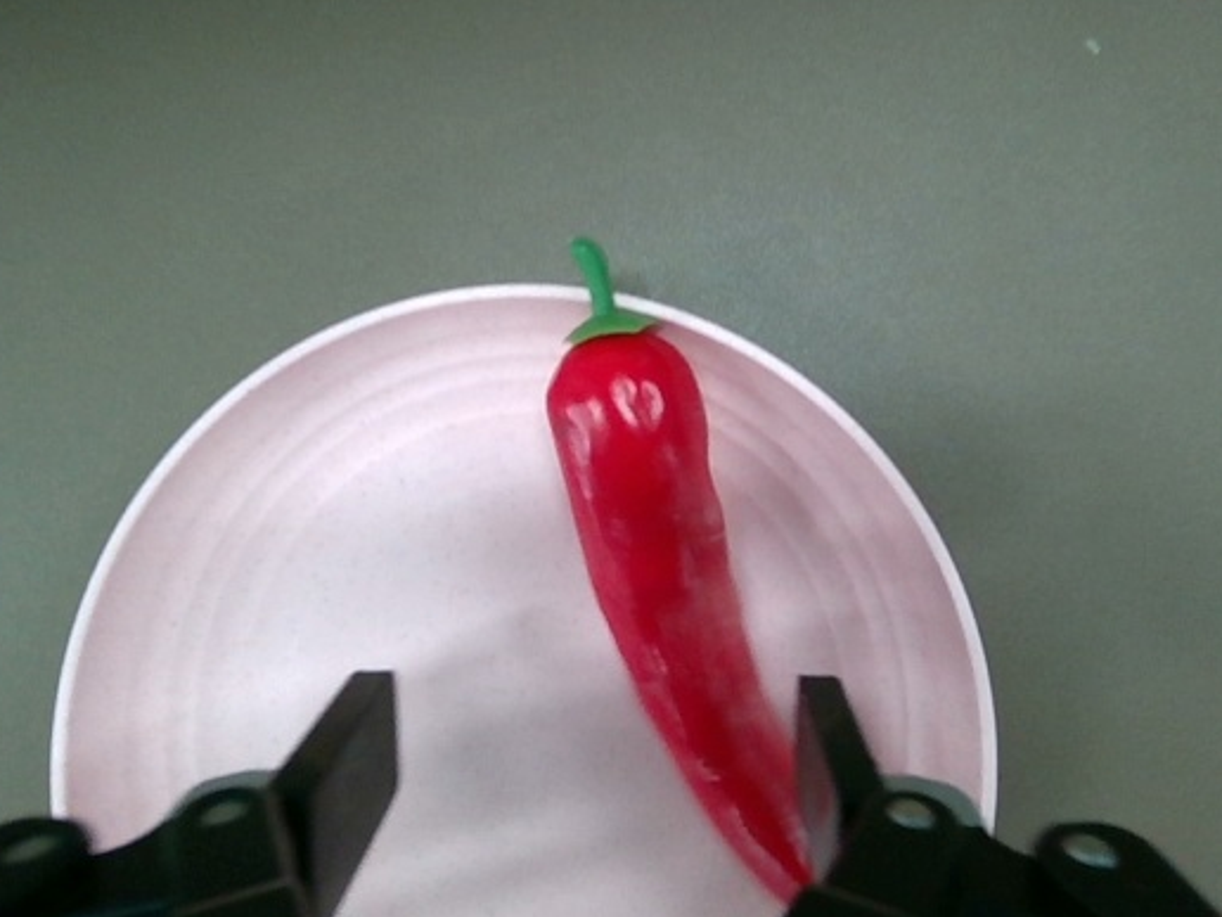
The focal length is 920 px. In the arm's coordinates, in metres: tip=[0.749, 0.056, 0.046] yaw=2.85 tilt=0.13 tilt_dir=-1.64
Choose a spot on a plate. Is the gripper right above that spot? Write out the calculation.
Plate: pixel (342, 496)
Spot straight below the gripper: (611, 657)
Gap right in the picture: about -0.064 m
Gap up in the picture: about 0.035 m
Picture right, in the arm's axes = (cos(yaw), sin(yaw)) = (cos(2.85), sin(2.85)) = (-0.958, 0.287)
Picture up, in the arm's axes = (-sin(yaw), cos(yaw)) = (-0.287, -0.958)
Move = gap right * picture right + gap up * picture up = -0.064 * (-0.958, 0.287) + 0.035 * (-0.287, -0.958) = (0.051, -0.052) m
New position = tip + move = (0.749, 0.056) + (0.051, -0.052) = (0.800, 0.004) m
Length of the move = sqrt(0.051^2 + (-0.052)^2) = 0.073 m
Lined up (within 0.02 m)? 0.073 >= 0.02, so no
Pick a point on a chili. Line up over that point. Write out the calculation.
Chili: pixel (659, 558)
Spot straight below the gripper: (611, 657)
Gap right in the picture: about 0.011 m
Gap up in the picture: about 0.023 m
Picture right, in the arm's axes = (cos(yaw), sin(yaw)) = (cos(2.85), sin(2.85)) = (-0.958, 0.287)
Picture up, in the arm's axes = (-sin(yaw), cos(yaw)) = (-0.287, -0.958)
Move = gap right * picture right + gap up * picture up = 0.011 * (-0.958, 0.287) + 0.023 * (-0.287, -0.958) = (-0.017, -0.019) m
New position = tip + move = (0.749, 0.056) + (-0.017, -0.019) = (0.732, 0.037) m
Length of the move = sqrt((-0.017)^2 + (-0.019)^2) = 0.025 m
Lined up to begin with (within 0.02 m)? 0.025 >= 0.02, so no
